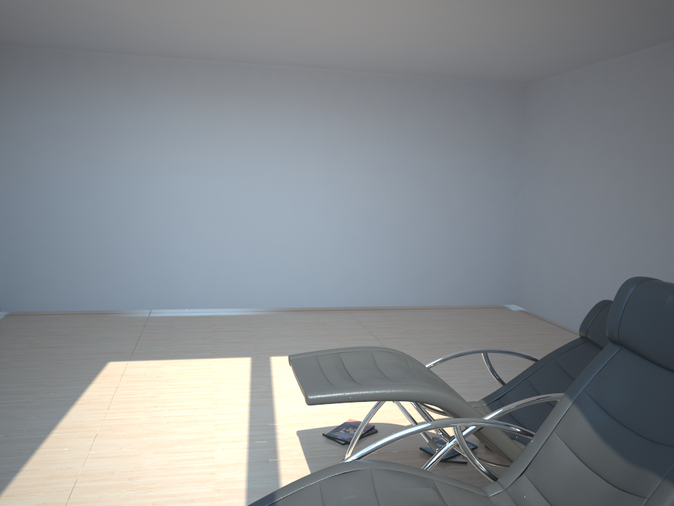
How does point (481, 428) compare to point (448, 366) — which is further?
point (448, 366)

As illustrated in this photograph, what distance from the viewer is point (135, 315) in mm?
6864

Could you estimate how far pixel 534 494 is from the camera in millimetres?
2229

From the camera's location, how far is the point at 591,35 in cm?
517

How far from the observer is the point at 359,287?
752cm

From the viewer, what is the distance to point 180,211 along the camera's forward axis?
6.95m

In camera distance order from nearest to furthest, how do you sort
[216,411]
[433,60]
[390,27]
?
1. [216,411]
2. [390,27]
3. [433,60]

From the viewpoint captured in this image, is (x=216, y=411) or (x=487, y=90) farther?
(x=487, y=90)

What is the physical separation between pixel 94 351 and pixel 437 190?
444 centimetres

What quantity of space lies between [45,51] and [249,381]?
439 centimetres

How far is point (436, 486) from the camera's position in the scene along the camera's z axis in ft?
7.32

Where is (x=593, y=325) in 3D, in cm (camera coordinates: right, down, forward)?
(148, 42, 344)

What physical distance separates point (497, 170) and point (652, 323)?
5.74 meters

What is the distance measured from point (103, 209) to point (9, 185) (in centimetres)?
100

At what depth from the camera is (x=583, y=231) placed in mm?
6517

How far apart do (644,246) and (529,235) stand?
2075 millimetres

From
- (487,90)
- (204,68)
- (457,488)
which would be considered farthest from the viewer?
(487,90)

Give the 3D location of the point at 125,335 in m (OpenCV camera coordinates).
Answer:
(-2.12, 0.83, 5.98)

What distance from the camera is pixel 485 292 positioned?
311 inches

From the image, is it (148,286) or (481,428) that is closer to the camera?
(481,428)

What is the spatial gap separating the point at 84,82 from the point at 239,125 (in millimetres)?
1742

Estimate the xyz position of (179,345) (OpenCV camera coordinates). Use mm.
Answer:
(-1511, 884, 5707)

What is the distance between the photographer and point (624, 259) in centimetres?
587
